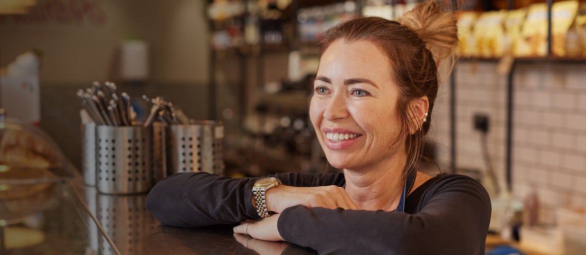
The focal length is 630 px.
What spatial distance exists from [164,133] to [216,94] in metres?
6.03

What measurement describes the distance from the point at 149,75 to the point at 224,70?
93cm

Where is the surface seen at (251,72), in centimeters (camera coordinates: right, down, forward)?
(-50, -66, 750)

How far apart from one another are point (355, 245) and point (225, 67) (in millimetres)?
6885

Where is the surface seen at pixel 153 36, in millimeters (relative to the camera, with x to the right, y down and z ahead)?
(-1669, -1086, 7469)

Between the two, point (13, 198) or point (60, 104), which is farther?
point (60, 104)

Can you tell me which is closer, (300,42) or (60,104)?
(300,42)

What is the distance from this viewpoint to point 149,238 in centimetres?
132

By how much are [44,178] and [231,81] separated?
570 cm

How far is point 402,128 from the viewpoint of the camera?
143cm

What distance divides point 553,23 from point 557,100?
0.65 m

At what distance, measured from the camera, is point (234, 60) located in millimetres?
7754

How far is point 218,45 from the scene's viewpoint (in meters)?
7.30

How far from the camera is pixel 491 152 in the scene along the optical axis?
4.04m

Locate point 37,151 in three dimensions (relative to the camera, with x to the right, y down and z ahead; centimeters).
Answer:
(-98, 9, 239)

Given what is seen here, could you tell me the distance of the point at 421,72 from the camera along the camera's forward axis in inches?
57.6

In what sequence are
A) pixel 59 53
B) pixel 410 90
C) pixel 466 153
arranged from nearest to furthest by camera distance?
pixel 410 90 → pixel 466 153 → pixel 59 53

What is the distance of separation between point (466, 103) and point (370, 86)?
10.1ft

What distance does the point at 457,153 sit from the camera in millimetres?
4410

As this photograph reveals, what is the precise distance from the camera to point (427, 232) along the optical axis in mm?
1054

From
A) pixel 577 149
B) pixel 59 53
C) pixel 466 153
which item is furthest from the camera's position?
pixel 59 53

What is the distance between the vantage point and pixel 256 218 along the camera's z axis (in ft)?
4.36

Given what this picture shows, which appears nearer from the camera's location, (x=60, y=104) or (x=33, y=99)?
(x=33, y=99)
